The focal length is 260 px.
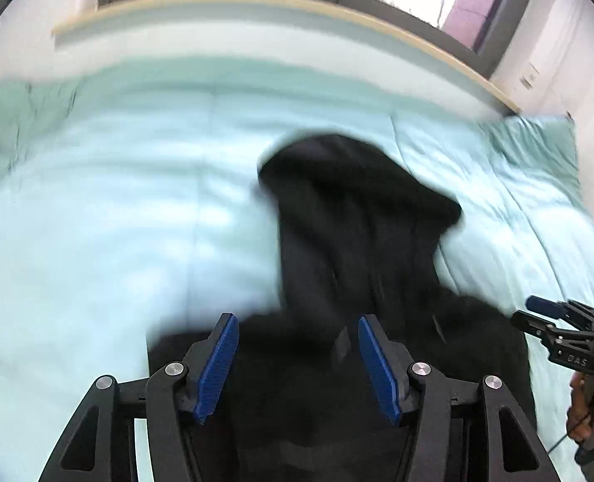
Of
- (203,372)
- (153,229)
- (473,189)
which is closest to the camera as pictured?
(203,372)

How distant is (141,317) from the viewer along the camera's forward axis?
218mm

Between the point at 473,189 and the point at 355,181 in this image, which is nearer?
the point at 355,181

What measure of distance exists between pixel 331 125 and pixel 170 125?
29.5 cm

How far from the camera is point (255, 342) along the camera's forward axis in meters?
0.201

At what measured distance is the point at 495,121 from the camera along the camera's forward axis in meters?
0.603

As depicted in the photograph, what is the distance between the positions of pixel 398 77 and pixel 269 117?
0.387m

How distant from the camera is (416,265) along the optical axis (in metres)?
0.290

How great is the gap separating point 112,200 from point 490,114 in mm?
1003

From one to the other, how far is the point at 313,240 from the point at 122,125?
0.394 meters

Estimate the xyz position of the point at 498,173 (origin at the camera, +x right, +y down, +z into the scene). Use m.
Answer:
(0.571, -0.198, 0.542)

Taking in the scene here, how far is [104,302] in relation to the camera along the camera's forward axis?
211 mm

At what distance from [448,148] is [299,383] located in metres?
0.602

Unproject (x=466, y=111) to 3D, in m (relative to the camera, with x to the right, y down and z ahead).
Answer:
(0.525, -0.412, 0.593)

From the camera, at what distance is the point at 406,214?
0.323 m

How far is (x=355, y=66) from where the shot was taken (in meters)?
0.511

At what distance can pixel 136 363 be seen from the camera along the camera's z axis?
7.60 inches

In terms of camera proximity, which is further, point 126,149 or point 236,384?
point 126,149

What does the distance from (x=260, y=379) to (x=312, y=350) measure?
55 millimetres

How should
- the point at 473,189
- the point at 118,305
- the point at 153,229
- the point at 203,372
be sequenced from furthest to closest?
the point at 473,189, the point at 153,229, the point at 118,305, the point at 203,372

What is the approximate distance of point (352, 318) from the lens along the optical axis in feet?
0.785

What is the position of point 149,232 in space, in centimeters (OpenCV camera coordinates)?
(-17.6, -1.1, 26.9)

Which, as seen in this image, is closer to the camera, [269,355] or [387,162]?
[269,355]
